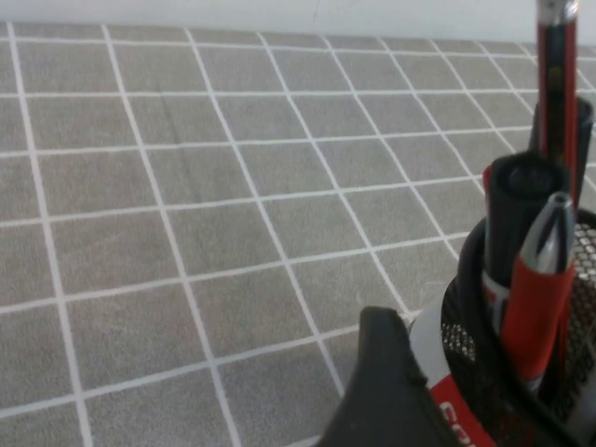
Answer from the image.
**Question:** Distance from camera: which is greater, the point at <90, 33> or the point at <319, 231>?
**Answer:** The point at <90, 33>.

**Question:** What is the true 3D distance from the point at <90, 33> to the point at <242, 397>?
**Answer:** It comes to 242mm.

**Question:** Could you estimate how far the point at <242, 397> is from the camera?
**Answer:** 226mm, roughly.

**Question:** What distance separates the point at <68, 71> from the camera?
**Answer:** Roughly 317mm.

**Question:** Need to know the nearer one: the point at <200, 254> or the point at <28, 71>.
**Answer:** The closer one is the point at <200, 254>.

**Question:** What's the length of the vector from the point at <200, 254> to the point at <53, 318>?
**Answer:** I'd say 69mm.

